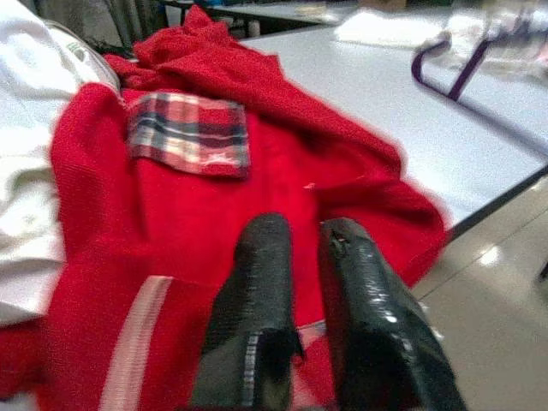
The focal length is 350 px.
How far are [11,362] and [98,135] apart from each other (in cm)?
10.4

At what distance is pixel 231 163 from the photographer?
19.7 centimetres

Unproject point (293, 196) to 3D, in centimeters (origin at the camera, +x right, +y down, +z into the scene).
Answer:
(0.9, -0.5, 19.2)

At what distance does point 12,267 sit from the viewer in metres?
0.119

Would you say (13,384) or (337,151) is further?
(337,151)

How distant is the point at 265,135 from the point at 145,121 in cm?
7.6

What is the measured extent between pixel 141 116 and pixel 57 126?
0.185ft

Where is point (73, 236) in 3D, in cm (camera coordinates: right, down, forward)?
(-7.9, 1.2, 13.3)

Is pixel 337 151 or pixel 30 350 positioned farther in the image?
pixel 337 151

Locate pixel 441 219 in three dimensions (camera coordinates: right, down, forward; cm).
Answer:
(9.2, 0.8, 19.1)

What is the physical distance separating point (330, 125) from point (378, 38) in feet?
1.410

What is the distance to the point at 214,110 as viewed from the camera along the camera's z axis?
23.6 cm

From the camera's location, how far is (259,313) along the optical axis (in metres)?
0.059

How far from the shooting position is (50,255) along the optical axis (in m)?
0.125

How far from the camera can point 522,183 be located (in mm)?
244

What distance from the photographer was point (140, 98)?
0.230 metres

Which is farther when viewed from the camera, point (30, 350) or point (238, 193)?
point (238, 193)

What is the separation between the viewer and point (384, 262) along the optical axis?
7.2 cm

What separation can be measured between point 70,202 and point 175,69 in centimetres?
17.5

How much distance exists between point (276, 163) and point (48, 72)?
143mm

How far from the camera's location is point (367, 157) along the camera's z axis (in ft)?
0.714
